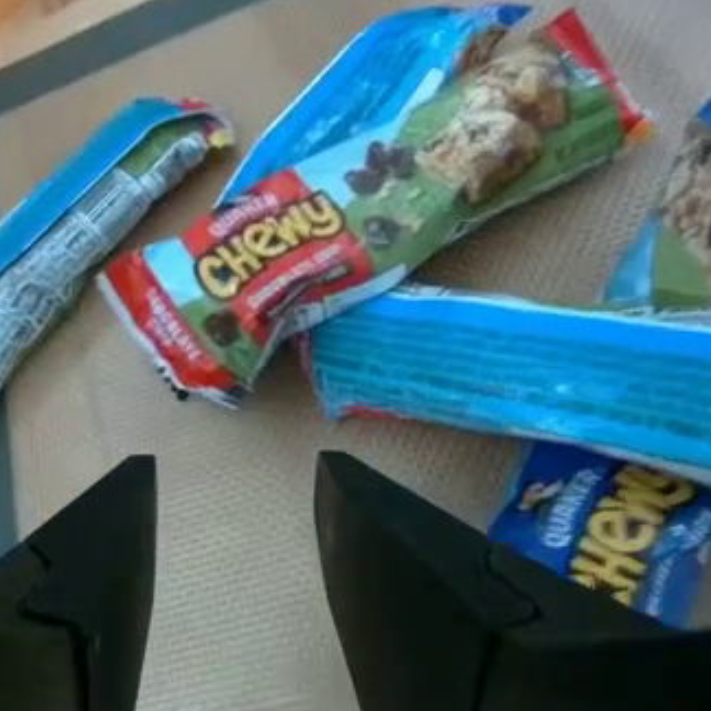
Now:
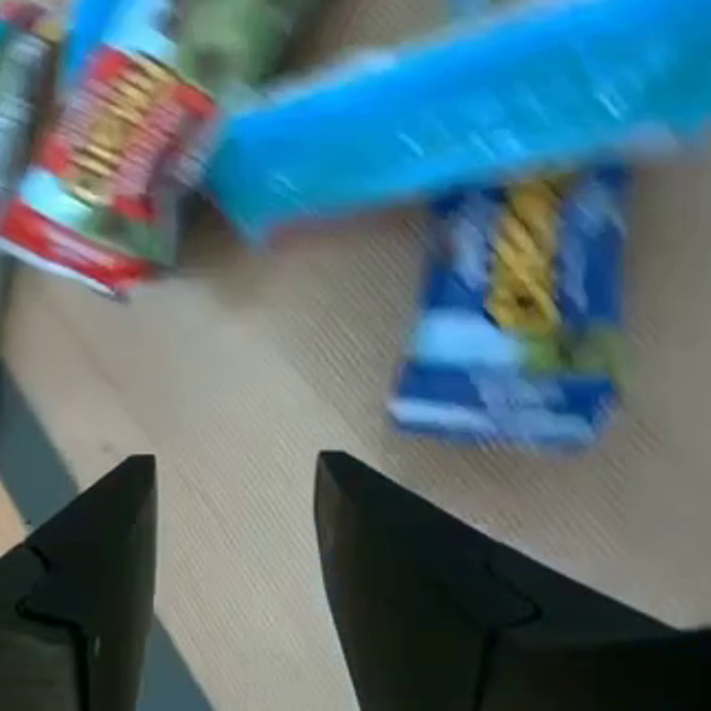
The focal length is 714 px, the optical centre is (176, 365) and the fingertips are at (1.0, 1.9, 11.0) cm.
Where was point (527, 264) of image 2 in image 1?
[618, 548]
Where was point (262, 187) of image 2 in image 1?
[360, 361]
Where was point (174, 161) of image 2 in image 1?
[307, 295]
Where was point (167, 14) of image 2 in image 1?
[363, 174]
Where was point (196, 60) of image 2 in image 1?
[368, 221]
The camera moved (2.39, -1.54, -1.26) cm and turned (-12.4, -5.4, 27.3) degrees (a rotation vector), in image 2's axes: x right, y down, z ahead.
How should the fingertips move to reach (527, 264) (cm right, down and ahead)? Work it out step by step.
Match in image 1: (618, 548)
Lens distortion: small
Without the rotation = (618, 548) rotated by (12.4, 5.4, -27.3) degrees = (716, 150)
Shift in x = 716 − 527 = 189 px
Pixels from centre = 716 − 176 = 540 px
Depth = (focal length × move right − pixels from centre × move ahead) ÷ shift = (714 × 2.39 − 540 × (-1.26)) ÷ 189 = (1706.46 − (-680.4)) ÷ 189 = 2386.86 ÷ 189 = 12.6 cm
Right of the camera = (x − centre x) × depth ÷ focal length = (527 − 176) × 12.6 ÷ 714 = 6.2 cm
Down from the camera = (y − centre y) × depth ÷ focal length = (264 − 365) × 12.6 ÷ 714 = -1.8 cm
From the fingertips = (right, down, depth) − fingertips = (6.2, -1.8, 12.6) − (1.0, 1.9, 11.0) = (5.2, -3.7, 1.6) cm
Between the fingers? no
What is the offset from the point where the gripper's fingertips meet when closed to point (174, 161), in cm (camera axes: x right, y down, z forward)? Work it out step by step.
Match in image 1: (307, 295)
Lens distortion: small
Without the rotation = (307, 295) rotated by (12.4, 5.4, -27.3) degrees = (296, 62)
Shift in x = 296 − 174 = 122 px
Pixels from centre = 296 − 176 = 120 px
Depth = (focal length × move right − pixels from centre × move ahead) ÷ shift = (714 × 2.39 − 120 × (-1.26)) ÷ 122 = (1706.46 − (-151.2)) ÷ 122 = 1857.66 ÷ 122 = 15.2 cm
Right of the camera = (x − centre x) × depth ÷ focal length = (174 − 176) × 15.2 ÷ 714 = 0.0 cm
Down from the camera = (y − centre y) × depth ÷ focal length = (161 − 365) × 15.2 ÷ 714 = -4.3 cm
From the fingertips = (right, down, depth) − fingertips = (0.0, -4.3, 15.2) − (1.0, 1.9, 11.0) = (-1.0, -6.2, 4.2) cm
Between the fingers? no
